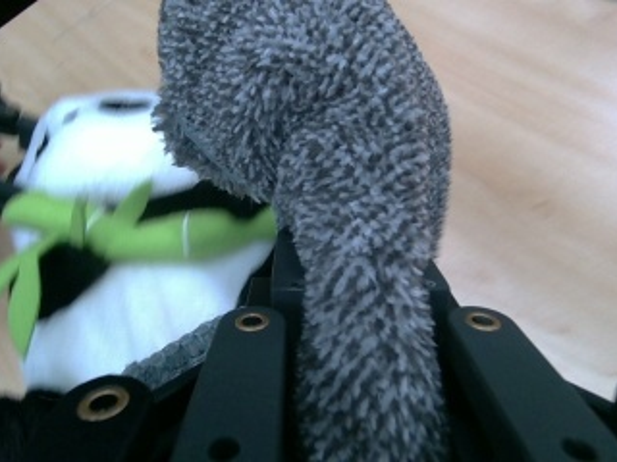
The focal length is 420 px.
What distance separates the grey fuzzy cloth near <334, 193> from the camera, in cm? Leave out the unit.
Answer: 8
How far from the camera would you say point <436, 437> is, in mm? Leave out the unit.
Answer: 64
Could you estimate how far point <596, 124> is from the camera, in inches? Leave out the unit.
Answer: 11
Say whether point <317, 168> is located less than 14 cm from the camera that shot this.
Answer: yes
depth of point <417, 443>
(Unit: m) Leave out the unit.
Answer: 0.06
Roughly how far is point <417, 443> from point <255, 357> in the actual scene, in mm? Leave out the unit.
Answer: 28
